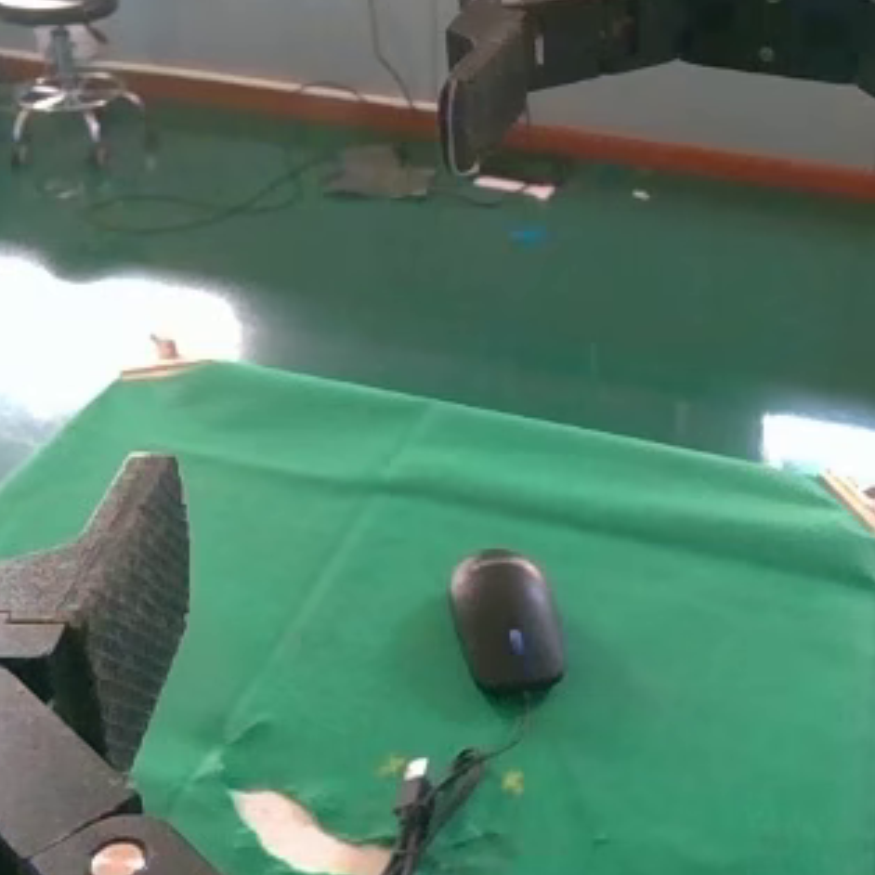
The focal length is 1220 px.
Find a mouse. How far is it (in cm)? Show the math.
Position in the image: (508, 622)
Edges: (483, 554), (530, 694)
Size in pixels = sqrt((530 - 483)^2 + (694 - 554)^2) = 148 px
Physical size ≈ 8.6 cm
Depth = focal length * physical size / size in pixels = 1220 * 8.6 / 148 = 70.9 cm
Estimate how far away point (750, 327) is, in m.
2.49
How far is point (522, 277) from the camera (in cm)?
264.2
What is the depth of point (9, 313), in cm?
245.8
